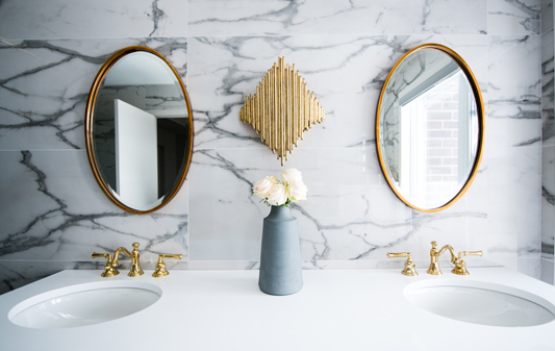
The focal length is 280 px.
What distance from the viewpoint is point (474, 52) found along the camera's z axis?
1188 millimetres

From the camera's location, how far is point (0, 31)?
49.2 inches

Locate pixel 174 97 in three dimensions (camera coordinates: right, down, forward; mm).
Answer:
(-437, -330, 1201)

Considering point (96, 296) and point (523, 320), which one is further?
point (96, 296)

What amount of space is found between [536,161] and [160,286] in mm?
1617

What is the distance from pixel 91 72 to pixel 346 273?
1377mm

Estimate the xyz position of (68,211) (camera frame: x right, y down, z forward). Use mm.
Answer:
(-906, 159, 1222)

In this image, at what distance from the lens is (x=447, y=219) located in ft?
3.89

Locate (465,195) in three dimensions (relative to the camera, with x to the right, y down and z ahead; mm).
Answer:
(814, 86, 1186)

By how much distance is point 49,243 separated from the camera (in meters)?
1.23

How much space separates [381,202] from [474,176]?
0.41 meters

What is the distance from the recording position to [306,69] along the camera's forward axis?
120 cm

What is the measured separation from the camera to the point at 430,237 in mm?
1182

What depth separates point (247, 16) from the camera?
1.20 meters

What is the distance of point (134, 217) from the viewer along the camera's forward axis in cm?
121

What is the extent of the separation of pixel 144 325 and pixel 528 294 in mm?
1243

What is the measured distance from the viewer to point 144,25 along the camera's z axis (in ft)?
4.00

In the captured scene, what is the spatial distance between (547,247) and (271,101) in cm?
131

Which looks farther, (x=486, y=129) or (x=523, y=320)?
(x=486, y=129)

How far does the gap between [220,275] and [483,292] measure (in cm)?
102
